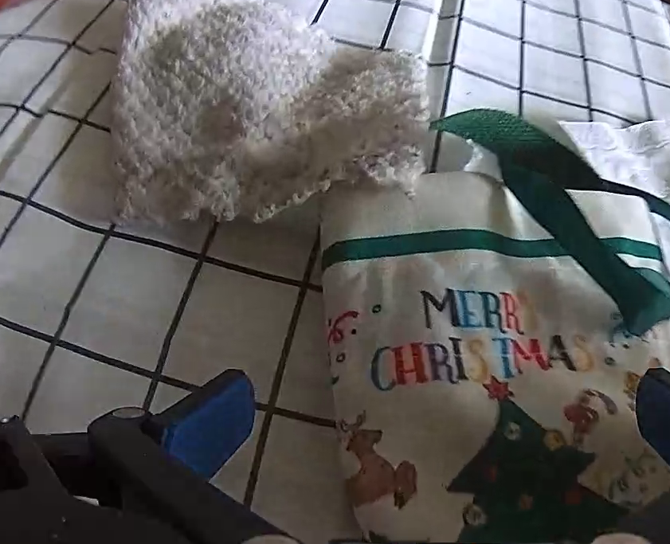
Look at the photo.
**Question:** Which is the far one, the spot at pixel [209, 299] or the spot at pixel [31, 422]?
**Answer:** spot at pixel [209, 299]

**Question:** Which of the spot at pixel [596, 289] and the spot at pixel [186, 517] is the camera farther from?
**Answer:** spot at pixel [596, 289]

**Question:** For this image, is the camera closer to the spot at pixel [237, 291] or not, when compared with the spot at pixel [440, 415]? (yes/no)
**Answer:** No

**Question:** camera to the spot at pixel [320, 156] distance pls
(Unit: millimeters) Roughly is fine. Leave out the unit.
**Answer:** 197

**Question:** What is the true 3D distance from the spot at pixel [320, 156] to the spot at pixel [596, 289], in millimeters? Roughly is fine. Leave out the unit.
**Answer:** 101

